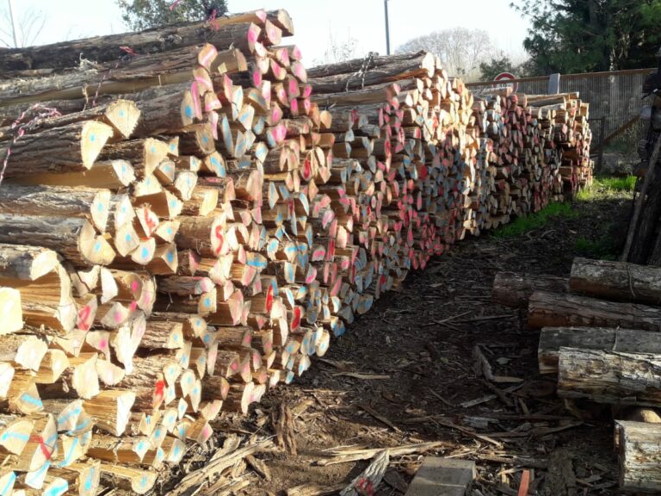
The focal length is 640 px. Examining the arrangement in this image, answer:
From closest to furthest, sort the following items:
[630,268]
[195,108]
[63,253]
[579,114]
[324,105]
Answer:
[63,253]
[195,108]
[630,268]
[324,105]
[579,114]

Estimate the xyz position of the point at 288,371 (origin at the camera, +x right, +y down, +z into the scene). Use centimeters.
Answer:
(-29, 87, 445)

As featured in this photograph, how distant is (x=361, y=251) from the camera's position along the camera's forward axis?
541cm

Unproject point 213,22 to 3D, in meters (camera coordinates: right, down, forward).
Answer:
(-0.77, -1.47, 4.14)

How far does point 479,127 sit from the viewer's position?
7879 millimetres

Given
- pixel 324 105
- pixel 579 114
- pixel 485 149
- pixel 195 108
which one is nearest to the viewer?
pixel 195 108

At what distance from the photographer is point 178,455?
350 cm

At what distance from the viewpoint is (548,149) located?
34.3 feet

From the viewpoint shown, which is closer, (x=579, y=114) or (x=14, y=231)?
(x=14, y=231)

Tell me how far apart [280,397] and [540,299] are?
1985 millimetres

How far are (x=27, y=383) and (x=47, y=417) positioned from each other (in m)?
0.17

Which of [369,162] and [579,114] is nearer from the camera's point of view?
[369,162]

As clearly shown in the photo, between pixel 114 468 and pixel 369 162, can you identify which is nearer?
pixel 114 468

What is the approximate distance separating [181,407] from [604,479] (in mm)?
2259

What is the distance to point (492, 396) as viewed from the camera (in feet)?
13.9

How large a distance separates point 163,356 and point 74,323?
72 cm

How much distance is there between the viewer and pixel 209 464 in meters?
3.47

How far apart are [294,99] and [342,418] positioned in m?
2.22

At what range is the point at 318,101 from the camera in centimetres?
595

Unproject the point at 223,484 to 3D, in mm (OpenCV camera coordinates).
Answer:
(-566, 1248, 3345)

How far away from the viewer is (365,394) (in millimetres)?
4330

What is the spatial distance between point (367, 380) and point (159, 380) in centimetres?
176

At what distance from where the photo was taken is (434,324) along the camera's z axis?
550 centimetres
